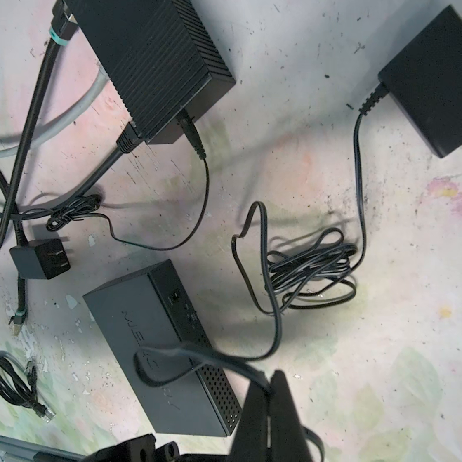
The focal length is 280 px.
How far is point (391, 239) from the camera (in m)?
0.17
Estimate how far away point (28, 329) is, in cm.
39.3
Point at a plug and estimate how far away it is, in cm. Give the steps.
Location: (40, 258)
Opposite edges: (17, 268), (65, 251)
Apparent size = √((65 - 17)² + (268 - 251)²) = 51 px
True size ≈ 5.4 cm
Depth = focal length · true size / apparent size = 280 · 5.4 / 51 = 29.6 cm
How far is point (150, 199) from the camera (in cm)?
23.6
